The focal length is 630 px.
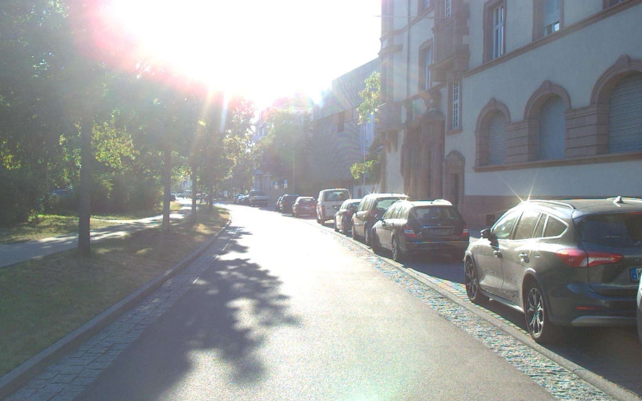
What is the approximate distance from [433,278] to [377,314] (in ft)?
13.7

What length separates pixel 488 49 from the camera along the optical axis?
26683 millimetres

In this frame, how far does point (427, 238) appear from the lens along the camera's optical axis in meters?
15.0

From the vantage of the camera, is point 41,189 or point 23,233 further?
point 41,189

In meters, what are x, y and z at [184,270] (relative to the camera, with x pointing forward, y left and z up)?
(13.03, 2.83, -1.39)

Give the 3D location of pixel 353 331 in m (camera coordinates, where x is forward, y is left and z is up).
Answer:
(7.19, -0.37, -1.42)

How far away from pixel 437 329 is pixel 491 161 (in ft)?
67.5

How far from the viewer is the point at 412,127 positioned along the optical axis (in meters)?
34.4

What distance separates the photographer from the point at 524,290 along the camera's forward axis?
7.56 metres

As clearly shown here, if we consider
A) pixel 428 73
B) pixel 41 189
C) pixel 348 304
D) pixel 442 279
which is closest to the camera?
pixel 348 304

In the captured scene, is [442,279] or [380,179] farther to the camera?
[380,179]

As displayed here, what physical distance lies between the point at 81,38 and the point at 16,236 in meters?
8.51

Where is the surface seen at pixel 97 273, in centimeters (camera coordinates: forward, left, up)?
(1059, 378, -117)

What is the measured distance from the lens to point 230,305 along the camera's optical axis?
870cm

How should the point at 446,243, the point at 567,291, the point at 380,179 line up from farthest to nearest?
the point at 380,179, the point at 446,243, the point at 567,291

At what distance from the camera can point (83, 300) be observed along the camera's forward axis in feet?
27.3

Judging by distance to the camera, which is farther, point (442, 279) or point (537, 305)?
point (442, 279)

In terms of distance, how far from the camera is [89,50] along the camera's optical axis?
11.8 metres

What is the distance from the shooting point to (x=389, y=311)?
28.4 ft

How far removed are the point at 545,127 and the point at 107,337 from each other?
19640 millimetres

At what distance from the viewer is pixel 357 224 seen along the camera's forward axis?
22818mm

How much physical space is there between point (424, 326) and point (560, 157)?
16160mm

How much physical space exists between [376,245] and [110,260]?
878 centimetres
